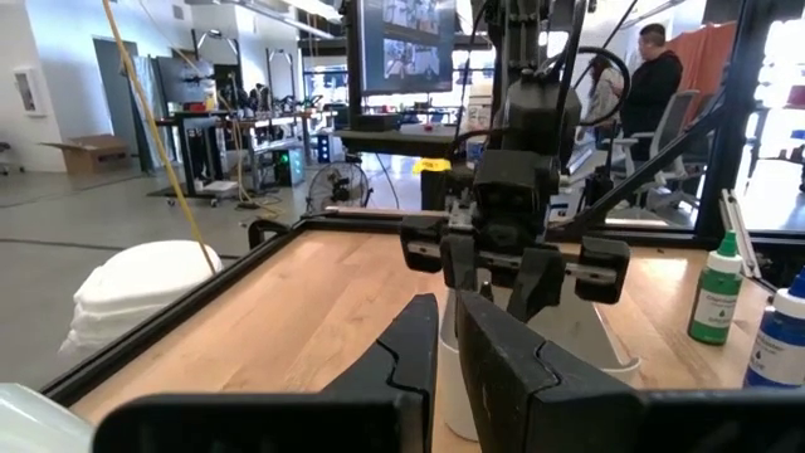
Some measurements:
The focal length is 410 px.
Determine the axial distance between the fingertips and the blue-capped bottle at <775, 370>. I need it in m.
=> Estimated 0.181 m.
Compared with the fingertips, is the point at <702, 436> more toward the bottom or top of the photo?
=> The point at <702, 436> is nearer the bottom of the photo than the fingertips.
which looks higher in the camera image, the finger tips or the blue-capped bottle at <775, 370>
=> In the camera image, the finger tips appear higher than the blue-capped bottle at <775, 370>.
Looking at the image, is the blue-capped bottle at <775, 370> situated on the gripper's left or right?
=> Looks like right.
